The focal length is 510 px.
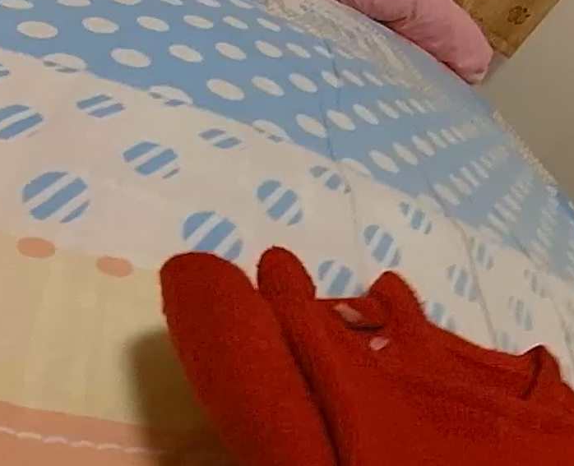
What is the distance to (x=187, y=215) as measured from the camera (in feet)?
0.768

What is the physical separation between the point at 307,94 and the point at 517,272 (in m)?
0.244

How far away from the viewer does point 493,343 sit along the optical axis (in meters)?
0.306

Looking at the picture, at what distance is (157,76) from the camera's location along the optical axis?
33.4 cm

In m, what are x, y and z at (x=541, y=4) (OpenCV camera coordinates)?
(0.855, -0.891, 1.531)

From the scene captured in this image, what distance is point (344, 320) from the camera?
8.60 inches

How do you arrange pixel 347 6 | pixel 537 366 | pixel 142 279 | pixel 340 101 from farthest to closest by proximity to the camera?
pixel 347 6 → pixel 340 101 → pixel 537 366 → pixel 142 279

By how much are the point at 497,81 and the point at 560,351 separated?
5.858 ft

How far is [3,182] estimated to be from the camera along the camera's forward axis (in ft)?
0.632

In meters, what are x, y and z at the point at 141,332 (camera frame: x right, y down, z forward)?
(-0.053, 0.034, 0.177)

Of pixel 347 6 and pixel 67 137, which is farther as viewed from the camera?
pixel 347 6

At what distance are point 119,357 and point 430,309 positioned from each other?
0.192 meters

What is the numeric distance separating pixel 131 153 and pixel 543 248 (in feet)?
1.494

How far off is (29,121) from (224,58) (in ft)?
0.736

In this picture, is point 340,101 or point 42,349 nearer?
point 42,349

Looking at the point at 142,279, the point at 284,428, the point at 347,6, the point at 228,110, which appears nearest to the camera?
the point at 284,428

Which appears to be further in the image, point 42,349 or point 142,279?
point 142,279

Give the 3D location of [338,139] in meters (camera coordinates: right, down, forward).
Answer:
(0.040, -0.078, 0.408)

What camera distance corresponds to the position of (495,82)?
1864 millimetres

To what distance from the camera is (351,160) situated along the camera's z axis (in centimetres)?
39.0

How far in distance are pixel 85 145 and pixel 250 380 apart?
0.171 metres

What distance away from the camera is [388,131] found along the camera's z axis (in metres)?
0.498

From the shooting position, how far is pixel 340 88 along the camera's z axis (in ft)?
1.688
